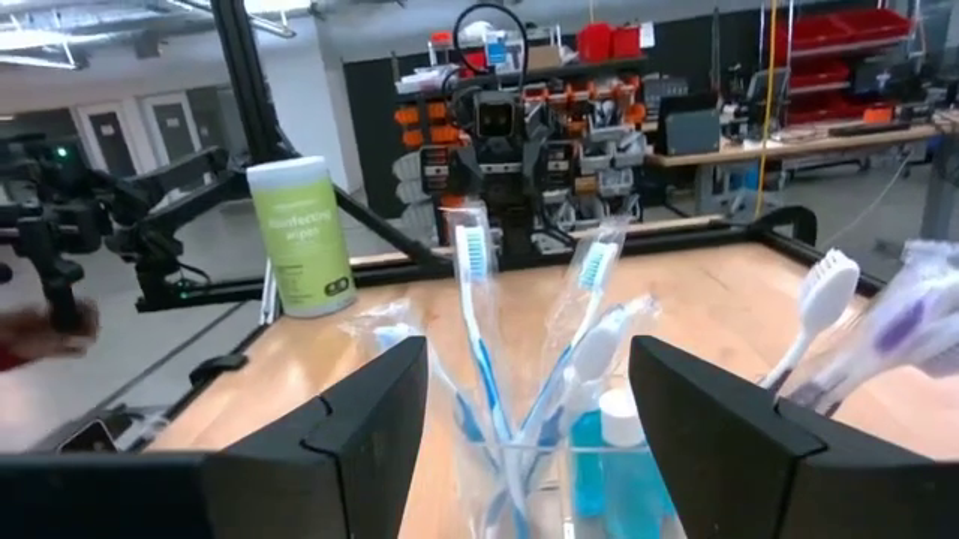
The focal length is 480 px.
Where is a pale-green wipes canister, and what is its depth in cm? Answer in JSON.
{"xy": [291, 184], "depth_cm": 61.4}
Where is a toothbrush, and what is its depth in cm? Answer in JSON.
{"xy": [827, 289], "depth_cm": 18.1}
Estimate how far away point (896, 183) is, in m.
3.836
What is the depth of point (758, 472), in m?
0.063
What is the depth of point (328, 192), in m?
0.655
